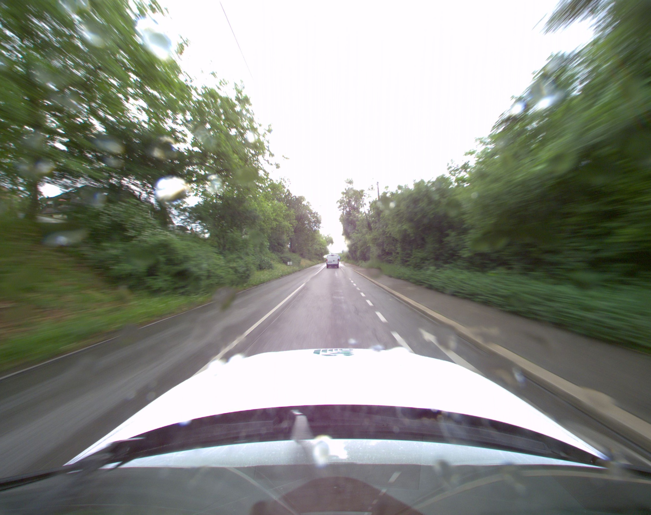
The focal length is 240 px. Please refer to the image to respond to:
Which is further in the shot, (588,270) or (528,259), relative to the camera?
(528,259)

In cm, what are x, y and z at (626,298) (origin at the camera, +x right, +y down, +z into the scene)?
(490, 69, 404)

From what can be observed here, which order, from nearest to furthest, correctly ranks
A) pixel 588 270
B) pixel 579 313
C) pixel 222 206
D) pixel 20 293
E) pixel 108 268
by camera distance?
pixel 579 313
pixel 588 270
pixel 20 293
pixel 108 268
pixel 222 206

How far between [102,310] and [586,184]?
38.4 feet

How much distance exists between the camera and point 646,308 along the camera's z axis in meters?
3.22

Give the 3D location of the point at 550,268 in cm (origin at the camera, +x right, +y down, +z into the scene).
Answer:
(584, 33, 645)

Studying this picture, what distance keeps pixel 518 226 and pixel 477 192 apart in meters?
1.54

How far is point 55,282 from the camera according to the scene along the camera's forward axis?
725 cm

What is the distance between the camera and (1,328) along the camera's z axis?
4.96 metres

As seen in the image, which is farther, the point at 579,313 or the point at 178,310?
the point at 178,310

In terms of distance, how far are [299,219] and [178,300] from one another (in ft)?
134

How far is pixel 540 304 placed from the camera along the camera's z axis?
492 cm

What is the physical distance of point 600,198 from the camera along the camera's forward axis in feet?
16.8

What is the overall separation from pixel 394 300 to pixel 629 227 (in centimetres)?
568

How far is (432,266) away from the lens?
38.2ft

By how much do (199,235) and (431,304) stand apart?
1336 cm

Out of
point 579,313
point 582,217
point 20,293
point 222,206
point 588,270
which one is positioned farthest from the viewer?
point 222,206

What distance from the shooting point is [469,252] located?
30.1ft

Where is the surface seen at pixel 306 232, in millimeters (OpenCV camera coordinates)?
(-5478, -5456, 56674)

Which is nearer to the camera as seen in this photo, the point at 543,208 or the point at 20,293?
the point at 543,208

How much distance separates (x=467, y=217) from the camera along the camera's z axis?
719 centimetres

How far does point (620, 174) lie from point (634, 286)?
199cm

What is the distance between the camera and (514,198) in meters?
6.09
